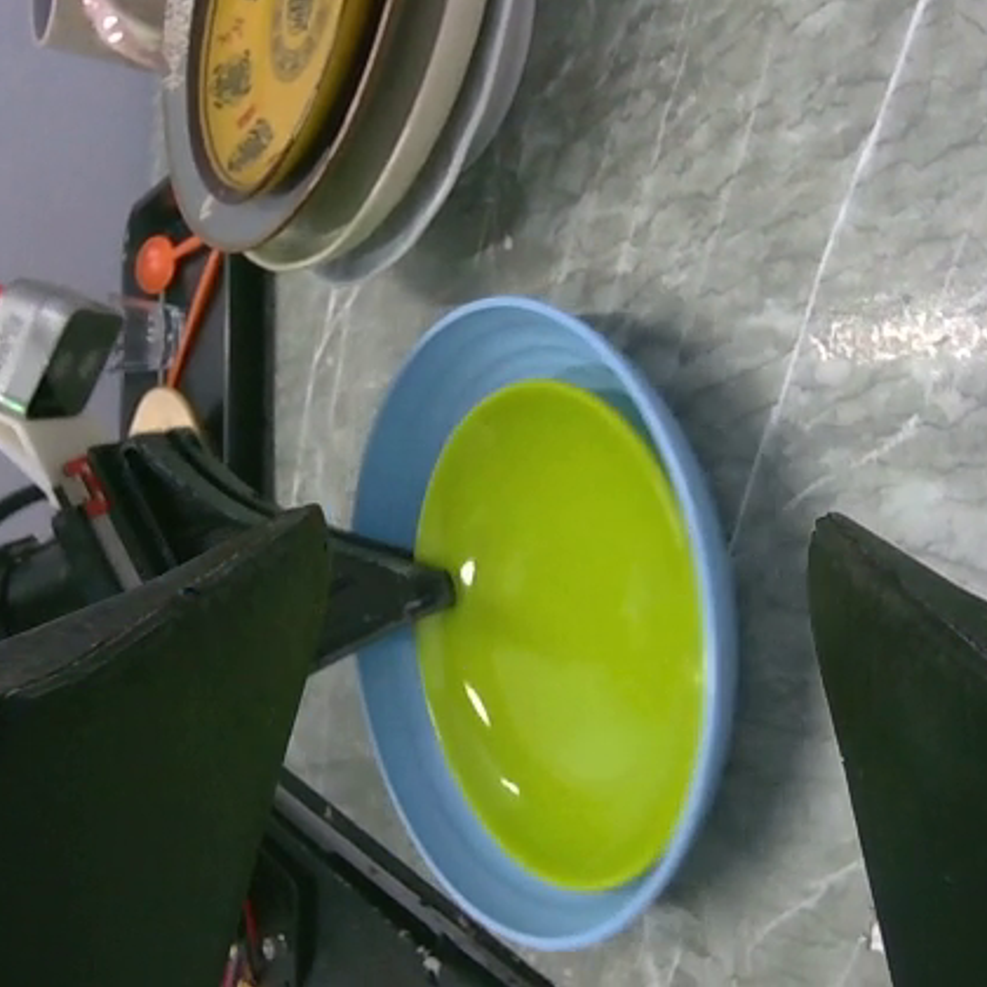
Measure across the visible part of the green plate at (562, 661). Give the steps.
Physical span ≈ 15.4 cm
Opposite edges: (549, 381), (568, 888)
Span in the image = √((568 - 549)² + (888 - 381)²) = 507 px
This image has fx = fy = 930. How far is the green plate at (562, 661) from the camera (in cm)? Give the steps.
Distance = focal length · physical span / span in the image = 930 · 15.4 / 507 = 28.2 cm
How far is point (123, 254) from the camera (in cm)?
74.2
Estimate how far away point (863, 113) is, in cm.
22.3
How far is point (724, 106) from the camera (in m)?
0.26
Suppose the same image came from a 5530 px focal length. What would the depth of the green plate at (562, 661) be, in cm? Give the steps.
Distance = focal length · physical span / span in the image = 5530 · 15.4 / 507 = 168.0 cm
